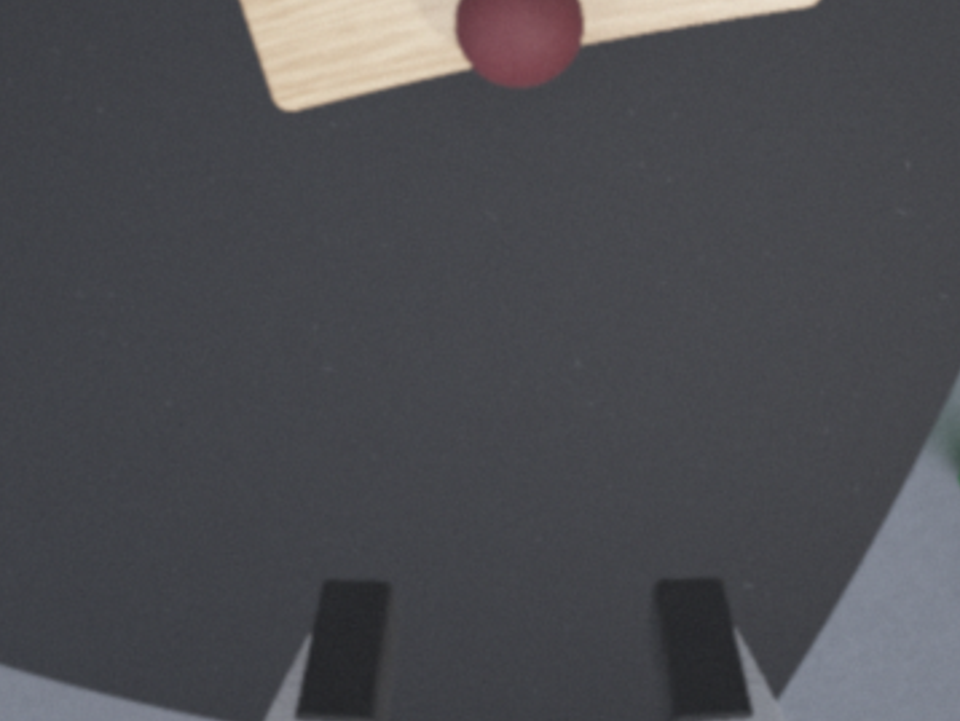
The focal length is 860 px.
In the camera on the hand, the ball is how much up or down from the gripper center line?
1) 0.03 m down
2) 0.03 m up
2) 0.03 m up
Need to know: does aligning with point (545, 154) require a leftward move of the jaws?
1) Yes
2) No
2) No
Report fingertip-to-point (521, 250) range.
1) 0.66 m
2) 0.34 m
3) 1.30 m
2) 0.34 m
After a 0.1 m push forward along its pointing axis, is the end effector still shy of the ball?
1) No
2) Yes
2) Yes
Please report the distance between the fingertips and point (529, 121).
1) 0.32 m
2) 0.65 m
1) 0.32 m
